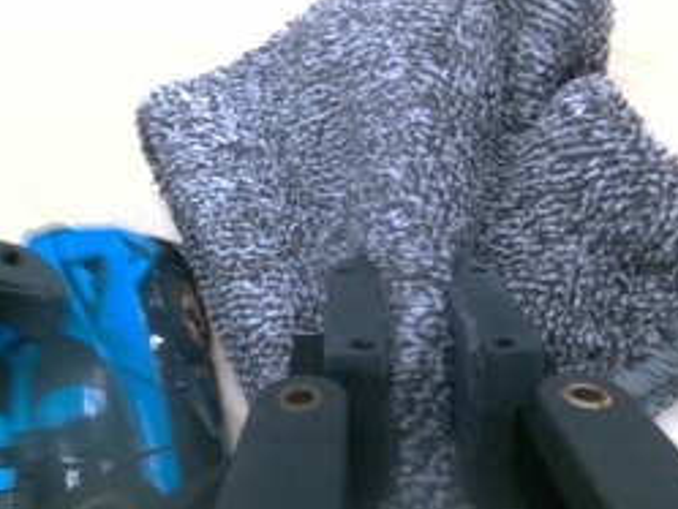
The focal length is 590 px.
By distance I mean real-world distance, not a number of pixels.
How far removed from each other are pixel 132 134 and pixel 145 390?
0.290ft

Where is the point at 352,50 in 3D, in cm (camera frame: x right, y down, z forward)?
(0.3, -4.2, 12.2)

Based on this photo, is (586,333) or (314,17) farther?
(314,17)

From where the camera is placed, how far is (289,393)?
71mm

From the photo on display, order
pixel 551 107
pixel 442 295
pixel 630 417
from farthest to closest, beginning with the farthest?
pixel 551 107 > pixel 442 295 > pixel 630 417

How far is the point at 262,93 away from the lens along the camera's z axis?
0.143 m

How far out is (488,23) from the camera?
119 millimetres

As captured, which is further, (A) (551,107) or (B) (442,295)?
(A) (551,107)

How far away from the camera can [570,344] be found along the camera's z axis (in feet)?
0.328

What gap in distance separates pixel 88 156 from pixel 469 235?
121 millimetres

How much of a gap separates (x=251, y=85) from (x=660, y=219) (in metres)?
0.096

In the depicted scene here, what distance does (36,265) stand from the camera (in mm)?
116

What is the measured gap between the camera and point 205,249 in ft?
0.394

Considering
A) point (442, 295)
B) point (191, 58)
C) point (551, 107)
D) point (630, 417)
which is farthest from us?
point (191, 58)

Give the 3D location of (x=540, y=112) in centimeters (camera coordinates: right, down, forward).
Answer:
(4.3, -3.0, 12.5)

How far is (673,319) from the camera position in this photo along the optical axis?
0.093 metres

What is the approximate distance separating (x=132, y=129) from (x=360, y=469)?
0.134 metres

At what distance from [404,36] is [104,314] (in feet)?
0.269

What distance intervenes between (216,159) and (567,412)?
0.094 m

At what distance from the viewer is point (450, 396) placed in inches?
3.37

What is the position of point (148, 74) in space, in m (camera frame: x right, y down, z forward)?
(-0.058, -0.055, 0.183)

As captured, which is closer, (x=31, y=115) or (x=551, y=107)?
(x=551, y=107)

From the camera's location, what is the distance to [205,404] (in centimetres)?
11.8
